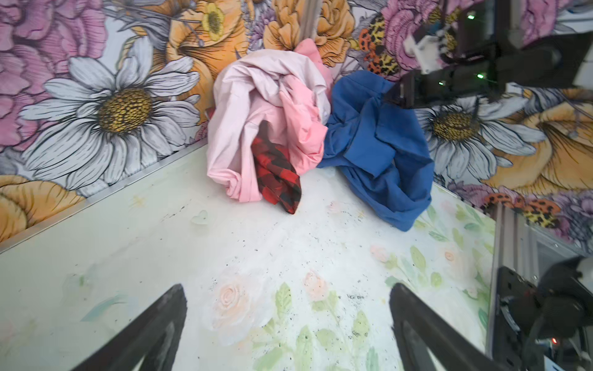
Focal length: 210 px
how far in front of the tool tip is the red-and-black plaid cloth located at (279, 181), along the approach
35.8 cm
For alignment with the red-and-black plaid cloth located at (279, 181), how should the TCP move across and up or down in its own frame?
1.9 cm to the left, 12.7 cm down
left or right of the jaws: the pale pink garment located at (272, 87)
left
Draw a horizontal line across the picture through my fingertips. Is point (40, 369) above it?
no
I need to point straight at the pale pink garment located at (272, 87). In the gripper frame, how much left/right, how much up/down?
3.1 cm to the left, 5.1 cm up
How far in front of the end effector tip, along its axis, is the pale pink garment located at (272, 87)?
43.9 cm
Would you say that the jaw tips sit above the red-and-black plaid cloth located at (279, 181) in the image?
no
